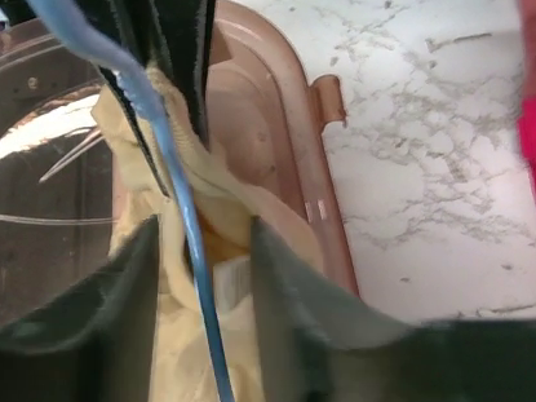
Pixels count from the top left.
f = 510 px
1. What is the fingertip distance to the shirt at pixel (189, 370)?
About 19 cm
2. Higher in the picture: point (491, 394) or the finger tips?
The finger tips
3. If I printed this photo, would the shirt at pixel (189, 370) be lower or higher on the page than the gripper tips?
Lower
